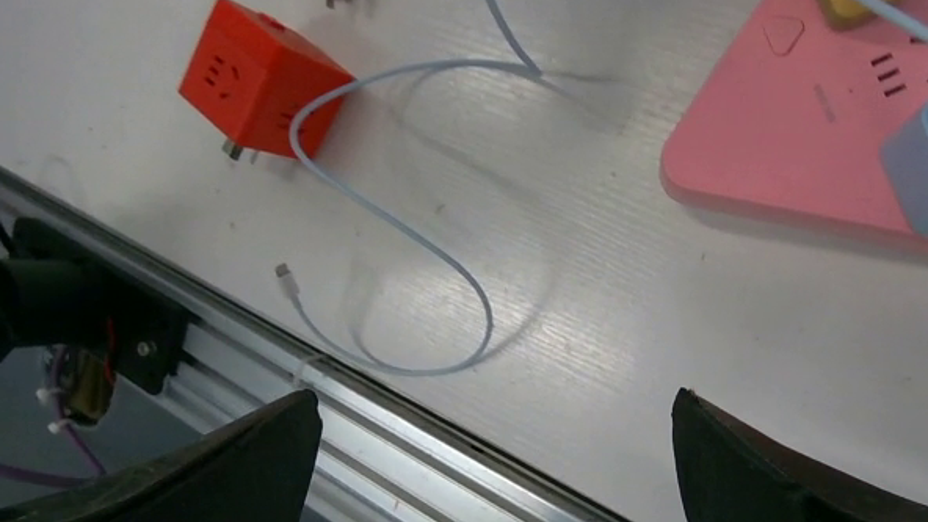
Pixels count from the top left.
> Which direction, right or left, must x grow across the image so that the red cube plug gets a larger x than the pink triangular power strip?
left
> If I pad the canvas so the red cube plug ends up centred, which side needs the extra padding, right or left?
left
> If x were measured leftward from the right edge, which of the pink triangular power strip and the image centre would have the higher x, the centre or the object?
the centre
